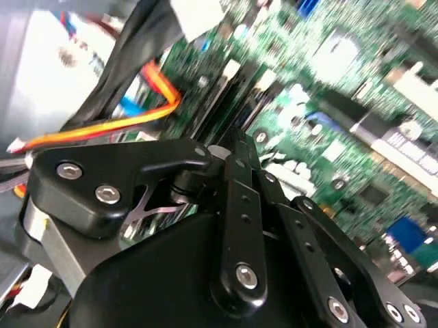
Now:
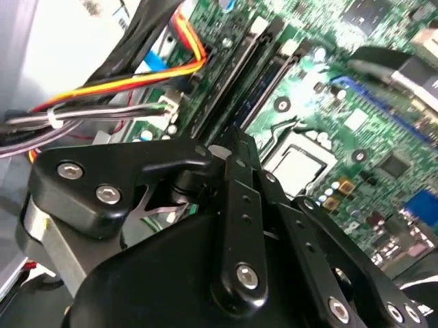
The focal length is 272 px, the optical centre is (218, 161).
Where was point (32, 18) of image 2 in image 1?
[18, 54]
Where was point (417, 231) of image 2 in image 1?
[398, 256]
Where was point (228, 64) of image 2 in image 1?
[204, 102]
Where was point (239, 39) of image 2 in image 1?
[215, 79]
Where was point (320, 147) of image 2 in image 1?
[299, 176]
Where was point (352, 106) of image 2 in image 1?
[329, 138]
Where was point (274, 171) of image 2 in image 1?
hidden
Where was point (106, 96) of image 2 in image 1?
[82, 139]
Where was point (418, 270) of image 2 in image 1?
hidden
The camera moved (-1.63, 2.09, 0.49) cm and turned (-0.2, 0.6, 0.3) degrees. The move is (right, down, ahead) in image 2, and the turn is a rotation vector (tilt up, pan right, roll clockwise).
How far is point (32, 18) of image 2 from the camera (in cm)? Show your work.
Same point in image 1: (18, 54)
Lens distortion: small
Without the rotation = (18, 54) rotated by (0.2, -0.6, -0.3) degrees = (13, 53)
Disparity in y = 53 - 18 = 35 px
Pixels from centre = 53 - 161 = -108 px
Depth = (focal length * move down - pixels from centre * move ahead) / disparity = (272 * 2.09 - (-108) * 0.49) / 35 = (568.48 - (-52.92)) / 35 = 621.4 / 35 = 17.8 cm
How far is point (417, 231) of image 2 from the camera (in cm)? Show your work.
Same point in image 1: (398, 256)
Lens distortion: small
Without the rotation = (398, 256) rotated by (0.2, -0.6, -0.3) degrees = (394, 253)
Disparity in x = 394 - 417 = -23 px
Pixels from centre = 394 - 218 = 176 px
Depth = (focal length * move right - pixels from centre * move ahead) / disparity = (272 * (-1.63) - 176 * 0.49) / (-23) = (-443.36 - 86.24) / (-23) = -529.6 / (-23) = 23.0 cm
